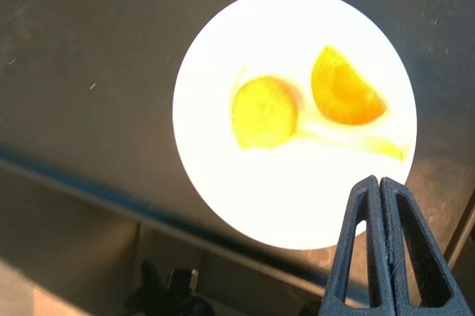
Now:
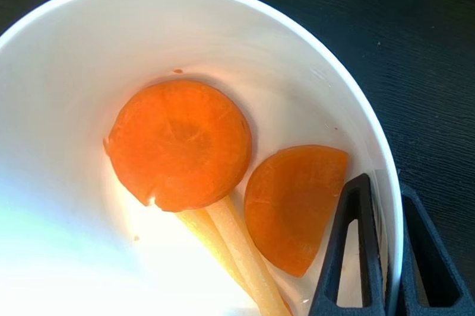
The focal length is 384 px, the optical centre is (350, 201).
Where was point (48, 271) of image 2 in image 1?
[240, 72]
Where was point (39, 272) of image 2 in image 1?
[236, 70]
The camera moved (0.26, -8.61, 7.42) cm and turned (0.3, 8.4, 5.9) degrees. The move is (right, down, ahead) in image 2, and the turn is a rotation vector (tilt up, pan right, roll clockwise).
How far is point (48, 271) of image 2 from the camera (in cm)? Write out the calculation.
Same point in image 1: (240, 72)
Lens distortion: small
Corrected for the turn = (240, 72) rotated by (-0.3, -8.4, -5.9) degrees = (163, 82)
Shift in y = 82 - 271 = -189 px
Pixels from centre = 82 - 201 = -119 px
Depth = (focal length * move down - pixels from centre * move ahead) / shift = (384 * (-8.61) - (-119) * 7.42) / (-189) = (-3306.24 - (-882.98)) / (-189) = -2423.26 / (-189) = 12.8 cm
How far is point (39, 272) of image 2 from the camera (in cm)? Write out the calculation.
Same point in image 1: (236, 70)
Lens distortion: small
Corrected for the turn = (236, 70) rotated by (-0.3, -8.4, -5.9) degrees = (158, 81)
Shift in y = 81 - 272 = -191 px
Pixels from centre = 81 - 201 = -120 px
Depth = (focal length * move down - pixels from centre * move ahead) / shift = (384 * (-8.61) - (-120) * 7.42) / (-191) = (-3306.24 - (-890.4)) / (-191) = -2415.84 / (-191) = 12.6 cm
